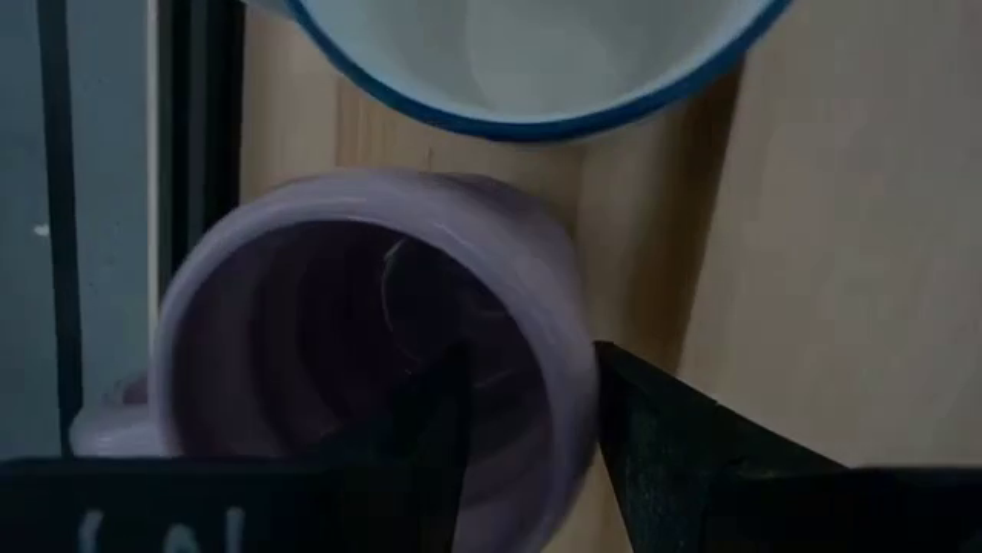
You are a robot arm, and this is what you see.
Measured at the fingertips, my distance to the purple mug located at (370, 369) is 5.6 cm.
